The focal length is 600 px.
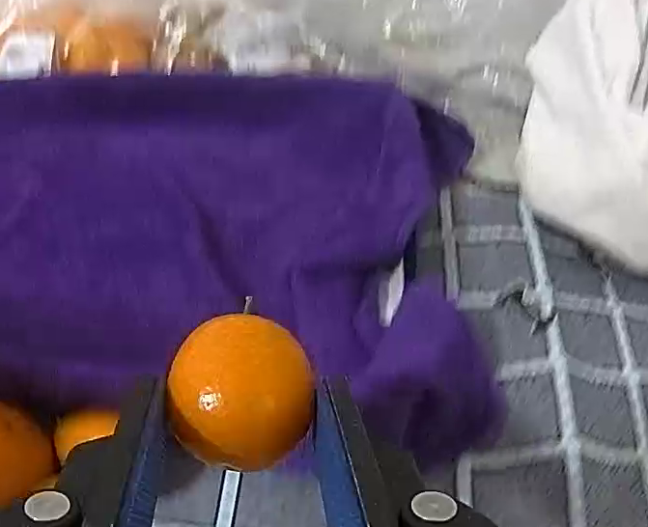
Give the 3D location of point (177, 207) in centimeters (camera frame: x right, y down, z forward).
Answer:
(-7.4, -2.8, 29.3)

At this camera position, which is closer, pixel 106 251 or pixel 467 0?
pixel 106 251

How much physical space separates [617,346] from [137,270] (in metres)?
0.227

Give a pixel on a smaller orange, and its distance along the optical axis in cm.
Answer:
(240, 393), 10.7 cm

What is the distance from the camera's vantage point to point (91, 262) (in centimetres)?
27.3

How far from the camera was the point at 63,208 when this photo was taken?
29.6 centimetres

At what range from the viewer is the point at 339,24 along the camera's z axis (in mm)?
377

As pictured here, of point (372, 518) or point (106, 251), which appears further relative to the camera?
point (106, 251)

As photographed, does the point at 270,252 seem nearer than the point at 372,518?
No

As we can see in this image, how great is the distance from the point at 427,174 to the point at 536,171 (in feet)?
0.203

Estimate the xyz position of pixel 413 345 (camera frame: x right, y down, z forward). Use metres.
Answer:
(0.032, 0.029, 0.208)

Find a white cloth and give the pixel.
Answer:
(639, 127)

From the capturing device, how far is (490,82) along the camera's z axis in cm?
38.5

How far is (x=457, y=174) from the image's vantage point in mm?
330

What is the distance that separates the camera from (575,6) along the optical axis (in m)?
0.305

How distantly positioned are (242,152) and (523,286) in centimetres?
16.8

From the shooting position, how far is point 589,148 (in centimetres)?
26.6

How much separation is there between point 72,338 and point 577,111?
0.871 ft

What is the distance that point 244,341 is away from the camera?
11.6 centimetres
